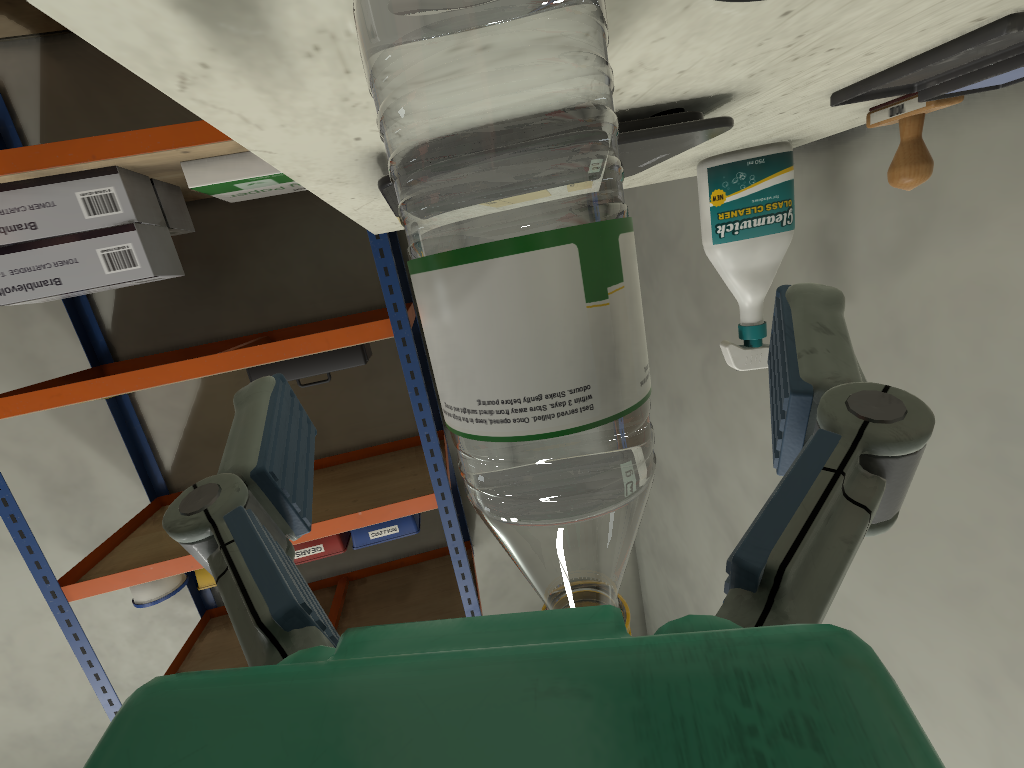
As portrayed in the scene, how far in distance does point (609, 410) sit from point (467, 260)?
0.05 m

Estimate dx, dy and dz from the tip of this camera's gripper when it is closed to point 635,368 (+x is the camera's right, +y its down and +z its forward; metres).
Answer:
(0.031, 0.000, -0.002)

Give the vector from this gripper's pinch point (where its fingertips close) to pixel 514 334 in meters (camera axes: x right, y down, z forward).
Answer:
(-0.001, -0.007, -0.015)

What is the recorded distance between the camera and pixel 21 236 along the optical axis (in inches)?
35.12

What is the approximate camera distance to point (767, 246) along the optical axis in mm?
557

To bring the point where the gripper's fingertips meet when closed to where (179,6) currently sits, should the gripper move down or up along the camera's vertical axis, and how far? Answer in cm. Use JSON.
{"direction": "up", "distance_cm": 8.0}

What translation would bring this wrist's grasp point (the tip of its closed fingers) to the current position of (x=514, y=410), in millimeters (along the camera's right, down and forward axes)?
(-1, 11, -9)

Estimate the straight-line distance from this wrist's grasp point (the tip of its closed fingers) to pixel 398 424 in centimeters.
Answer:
146.2

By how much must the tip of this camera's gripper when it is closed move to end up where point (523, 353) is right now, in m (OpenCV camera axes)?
(0.001, -0.003, -0.014)

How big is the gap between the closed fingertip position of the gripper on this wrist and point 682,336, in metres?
1.04

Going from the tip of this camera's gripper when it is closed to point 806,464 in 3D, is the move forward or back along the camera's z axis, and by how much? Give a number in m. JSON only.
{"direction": "back", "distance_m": 0.058}

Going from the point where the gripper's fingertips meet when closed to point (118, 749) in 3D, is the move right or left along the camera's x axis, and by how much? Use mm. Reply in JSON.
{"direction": "left", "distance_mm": 38}

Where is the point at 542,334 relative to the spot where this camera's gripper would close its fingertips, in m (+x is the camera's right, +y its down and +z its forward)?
(0.005, -0.007, -0.016)

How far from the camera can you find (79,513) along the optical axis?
143.0 cm

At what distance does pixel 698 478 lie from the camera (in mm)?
1162

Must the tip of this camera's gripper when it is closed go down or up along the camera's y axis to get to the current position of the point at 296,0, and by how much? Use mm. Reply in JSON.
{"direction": "up", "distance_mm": 86}

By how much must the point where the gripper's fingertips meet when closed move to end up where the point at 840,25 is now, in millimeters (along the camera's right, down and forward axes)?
(138, -148, 72)

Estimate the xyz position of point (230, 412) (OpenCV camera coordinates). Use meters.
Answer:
(-0.863, 0.087, 1.436)

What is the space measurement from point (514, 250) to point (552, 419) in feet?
0.14

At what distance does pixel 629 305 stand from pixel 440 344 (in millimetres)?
50
